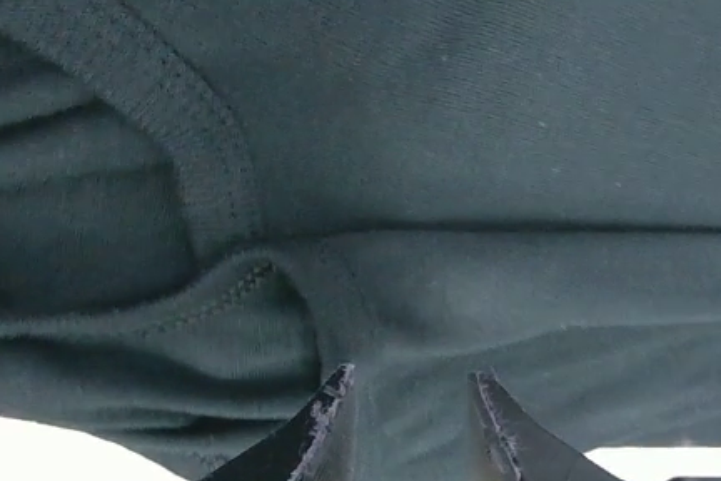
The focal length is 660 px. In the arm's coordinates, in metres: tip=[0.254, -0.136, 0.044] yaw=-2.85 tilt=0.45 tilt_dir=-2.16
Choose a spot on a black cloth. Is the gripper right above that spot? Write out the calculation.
Black cloth: pixel (611, 152)
Where the gripper would land: (375, 314)
Error right in the picture ≈ 0.069 m
Error up in the picture ≈ 0.034 m
Picture right, in the arm's axes = (cos(yaw), sin(yaw)) = (cos(-2.85), sin(-2.85)) = (-0.958, -0.287)
Picture up, in the arm's axes = (-sin(yaw), cos(yaw)) = (0.287, -0.958)
Move = error right × picture right + error up × picture up = 0.069 × (-0.958, -0.287) + 0.034 × (0.287, -0.958) = (-0.056, -0.052) m
Goal = tip + move = (0.254, -0.136) + (-0.056, -0.052) = (0.198, -0.188) m
Length of the move = √((-0.056)² + (-0.052)²) = 0.076 m
Lined up (within 0.02 m)? 0.076 ≥ 0.02, so no
